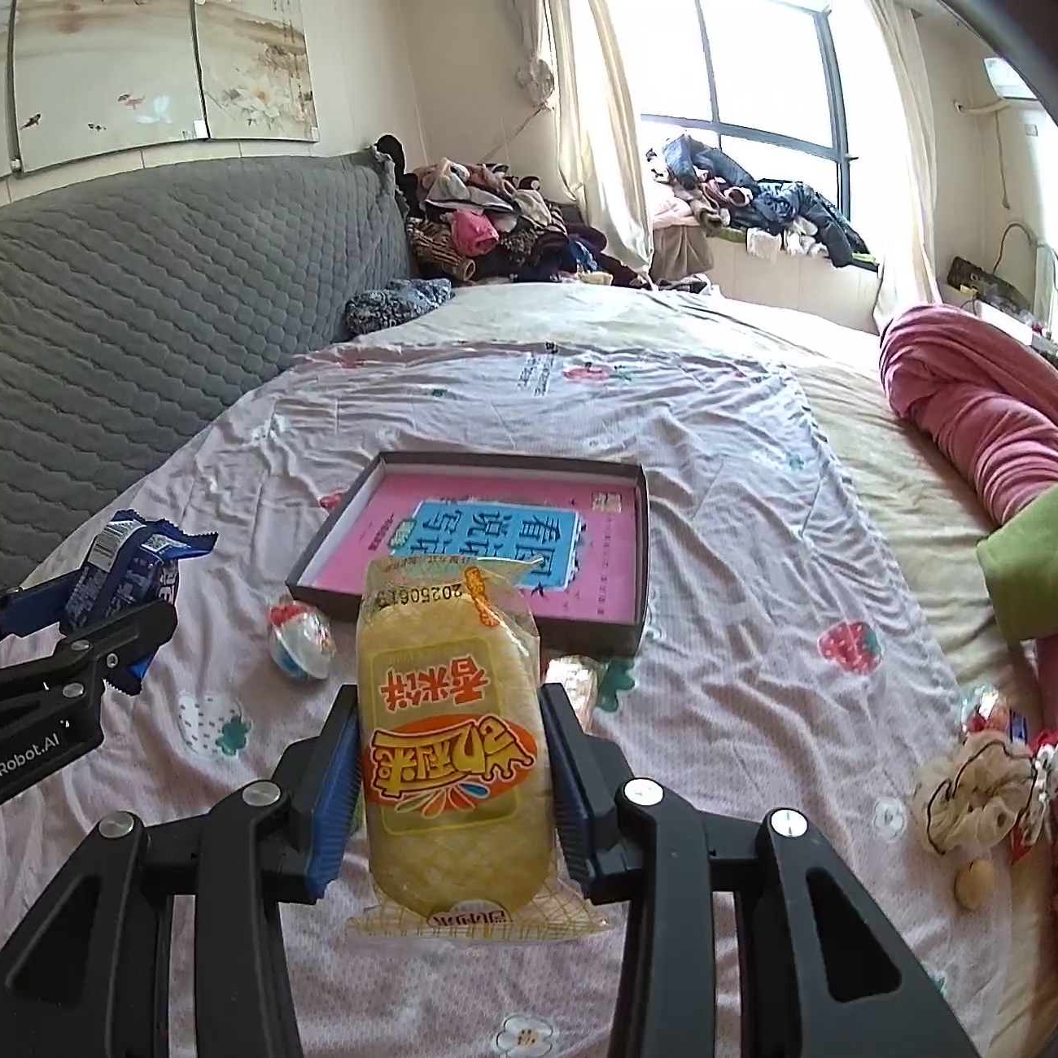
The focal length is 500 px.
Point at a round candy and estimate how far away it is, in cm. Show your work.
Location: (301, 640)
Opposite edges: (269, 640), (333, 640)
Size in pixels = 333 - 269 = 64 px
True size ≈ 5.0 cm
Distance = focal length · true size / size in pixels = 500 · 5.0 / 64 = 39.1 cm
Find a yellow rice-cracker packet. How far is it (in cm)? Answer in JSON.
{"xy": [452, 733], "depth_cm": 9.7}
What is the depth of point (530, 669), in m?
0.11
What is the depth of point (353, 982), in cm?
19.5
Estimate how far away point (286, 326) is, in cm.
105.6
